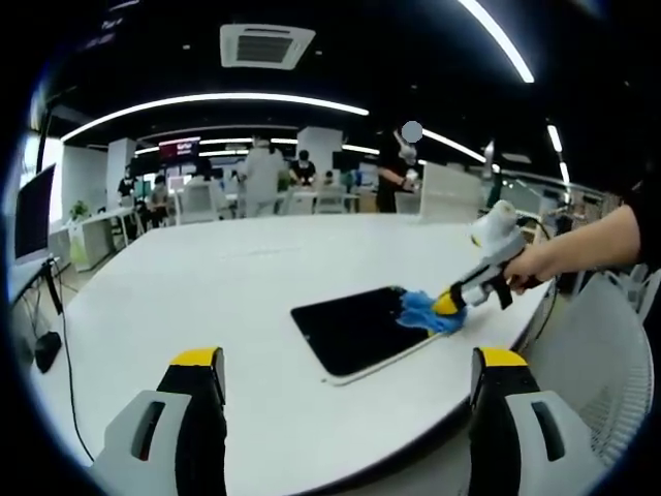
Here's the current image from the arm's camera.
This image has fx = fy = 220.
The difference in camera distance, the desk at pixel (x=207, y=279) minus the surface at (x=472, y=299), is fifteen centimetres.
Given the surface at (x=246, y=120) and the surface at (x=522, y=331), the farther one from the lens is the surface at (x=246, y=120).
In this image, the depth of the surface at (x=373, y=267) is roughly fifty-five centimetres.
